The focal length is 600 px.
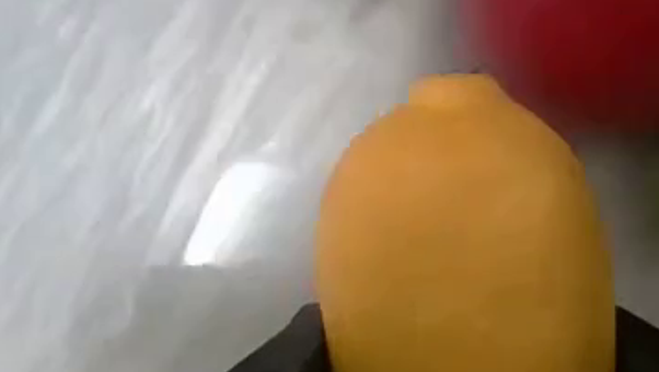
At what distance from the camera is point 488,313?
7.9cm

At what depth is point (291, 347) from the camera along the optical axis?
88 millimetres

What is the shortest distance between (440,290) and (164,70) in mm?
106

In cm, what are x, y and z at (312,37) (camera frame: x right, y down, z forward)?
(-0.4, -3.8, 16.0)

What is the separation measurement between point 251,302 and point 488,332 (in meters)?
0.087

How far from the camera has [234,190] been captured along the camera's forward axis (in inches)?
6.19

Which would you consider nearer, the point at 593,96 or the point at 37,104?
the point at 593,96

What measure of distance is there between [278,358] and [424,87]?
49 millimetres

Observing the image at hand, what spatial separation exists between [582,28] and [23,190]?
0.441 feet

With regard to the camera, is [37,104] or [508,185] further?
[37,104]

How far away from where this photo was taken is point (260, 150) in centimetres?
15.8

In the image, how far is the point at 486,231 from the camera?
0.080m

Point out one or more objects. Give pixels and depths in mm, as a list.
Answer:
- orange-yellow lemon [464, 302]: 80 mm

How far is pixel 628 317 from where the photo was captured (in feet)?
0.302

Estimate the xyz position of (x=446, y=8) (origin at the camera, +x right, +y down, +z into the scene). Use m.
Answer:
(0.032, -0.047, 0.161)

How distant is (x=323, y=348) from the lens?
88mm

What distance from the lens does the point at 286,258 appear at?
0.512 feet

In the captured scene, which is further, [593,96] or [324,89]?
[324,89]
